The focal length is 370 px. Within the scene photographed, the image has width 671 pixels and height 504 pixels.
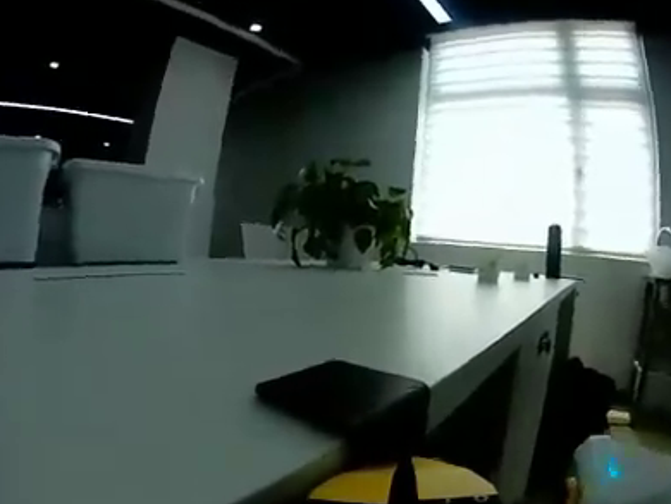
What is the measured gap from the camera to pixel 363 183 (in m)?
1.05

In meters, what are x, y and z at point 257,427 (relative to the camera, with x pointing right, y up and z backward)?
(-0.028, -0.057, -0.108)

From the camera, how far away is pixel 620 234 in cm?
169.7

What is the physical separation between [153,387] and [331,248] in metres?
0.92

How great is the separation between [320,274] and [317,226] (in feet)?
0.99

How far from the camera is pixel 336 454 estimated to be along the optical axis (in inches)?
3.78

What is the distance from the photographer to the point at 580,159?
6.159ft

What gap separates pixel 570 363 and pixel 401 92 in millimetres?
2375

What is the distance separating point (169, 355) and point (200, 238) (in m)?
3.04

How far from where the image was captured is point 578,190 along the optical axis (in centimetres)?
188.4

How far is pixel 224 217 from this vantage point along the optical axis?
4.15 metres

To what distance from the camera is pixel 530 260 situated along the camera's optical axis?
197.7 centimetres

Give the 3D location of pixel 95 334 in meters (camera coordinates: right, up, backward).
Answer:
(-0.164, -0.049, -0.200)

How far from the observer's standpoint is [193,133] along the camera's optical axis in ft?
9.48

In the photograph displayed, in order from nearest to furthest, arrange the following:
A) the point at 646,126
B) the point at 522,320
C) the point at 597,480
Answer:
the point at 597,480, the point at 522,320, the point at 646,126

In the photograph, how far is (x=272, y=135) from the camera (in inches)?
146.84

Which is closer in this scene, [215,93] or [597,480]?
[597,480]

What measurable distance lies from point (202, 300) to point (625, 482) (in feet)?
1.23

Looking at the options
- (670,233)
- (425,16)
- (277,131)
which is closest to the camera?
(670,233)

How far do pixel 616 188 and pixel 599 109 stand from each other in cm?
57.1

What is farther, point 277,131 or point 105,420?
point 277,131

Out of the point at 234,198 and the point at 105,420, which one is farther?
the point at 234,198

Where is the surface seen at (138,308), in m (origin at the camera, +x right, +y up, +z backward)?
(-0.183, -0.046, -0.295)
